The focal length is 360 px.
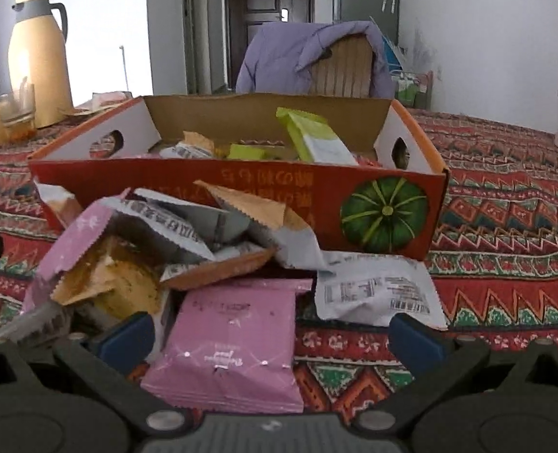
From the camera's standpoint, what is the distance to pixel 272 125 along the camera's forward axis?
437 mm

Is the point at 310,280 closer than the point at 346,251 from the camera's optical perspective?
Yes

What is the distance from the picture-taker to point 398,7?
8.245 feet

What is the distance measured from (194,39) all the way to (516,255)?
415.6cm

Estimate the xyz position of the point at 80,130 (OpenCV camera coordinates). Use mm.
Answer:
(-202, -98, 318)

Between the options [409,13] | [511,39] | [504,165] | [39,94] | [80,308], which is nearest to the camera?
[80,308]

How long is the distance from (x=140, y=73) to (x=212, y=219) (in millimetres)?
2895

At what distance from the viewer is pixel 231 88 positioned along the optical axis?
15.026ft

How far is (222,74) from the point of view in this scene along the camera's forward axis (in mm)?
4413

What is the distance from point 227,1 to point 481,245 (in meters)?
4.925

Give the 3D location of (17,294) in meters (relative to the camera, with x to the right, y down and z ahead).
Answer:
(-0.193, 0.049, 0.211)

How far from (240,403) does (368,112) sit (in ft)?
1.198

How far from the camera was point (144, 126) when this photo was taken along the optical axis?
1.427 feet

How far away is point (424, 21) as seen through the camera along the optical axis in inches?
74.84

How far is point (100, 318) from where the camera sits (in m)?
0.157

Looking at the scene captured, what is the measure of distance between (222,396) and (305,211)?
0.431ft

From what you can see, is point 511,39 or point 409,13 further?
point 409,13

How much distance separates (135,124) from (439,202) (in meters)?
0.365

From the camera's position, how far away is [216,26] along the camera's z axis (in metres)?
3.953

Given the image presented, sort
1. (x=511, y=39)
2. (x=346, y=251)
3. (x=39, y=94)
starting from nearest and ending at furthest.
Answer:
(x=346, y=251) → (x=39, y=94) → (x=511, y=39)

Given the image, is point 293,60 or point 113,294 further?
point 293,60

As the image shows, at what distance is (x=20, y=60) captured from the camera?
21.56 inches

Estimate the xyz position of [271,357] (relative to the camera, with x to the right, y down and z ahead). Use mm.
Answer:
(-4, 60, 157)
